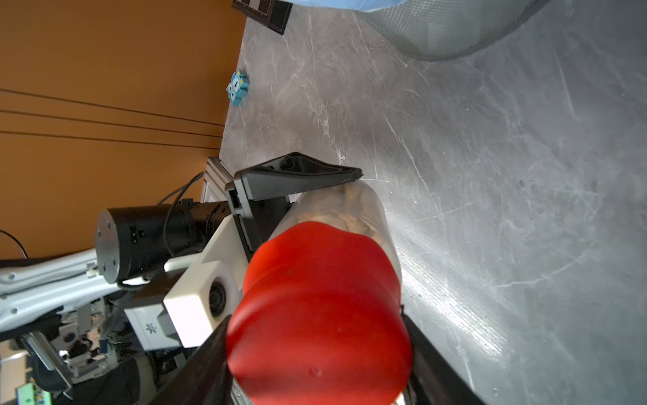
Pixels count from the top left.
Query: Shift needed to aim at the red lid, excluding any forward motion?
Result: 0.0 inches left, 1.1 inches up
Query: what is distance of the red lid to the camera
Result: 2.7 inches
